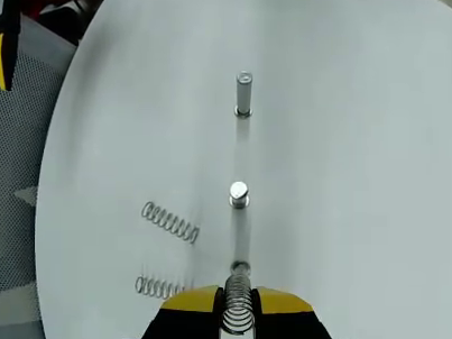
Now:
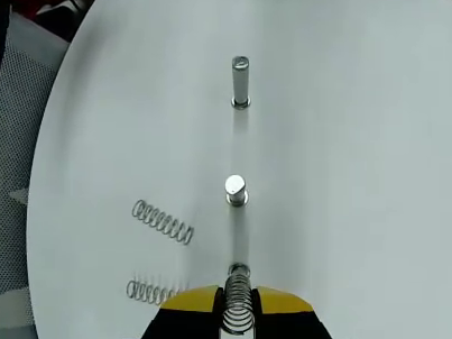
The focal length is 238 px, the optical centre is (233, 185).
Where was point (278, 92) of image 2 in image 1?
[279, 101]
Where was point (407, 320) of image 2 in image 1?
[400, 318]
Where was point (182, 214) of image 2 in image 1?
[188, 215]
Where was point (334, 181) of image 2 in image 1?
[330, 185]
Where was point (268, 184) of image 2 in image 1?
[268, 188]
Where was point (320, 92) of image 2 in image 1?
[318, 101]
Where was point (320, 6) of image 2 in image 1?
[320, 15]
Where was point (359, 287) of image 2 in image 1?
[353, 286]
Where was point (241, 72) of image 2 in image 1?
[245, 86]
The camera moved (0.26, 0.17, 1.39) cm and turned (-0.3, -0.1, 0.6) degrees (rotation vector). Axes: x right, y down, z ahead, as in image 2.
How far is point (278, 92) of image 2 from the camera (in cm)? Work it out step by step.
In image 1: (279, 101)
Lens distortion: too large to triangulate
Depth ≈ 20.4 cm
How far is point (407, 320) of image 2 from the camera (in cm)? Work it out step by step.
In image 1: (400, 318)
Lens distortion: too large to triangulate
Depth ≈ 16.2 cm
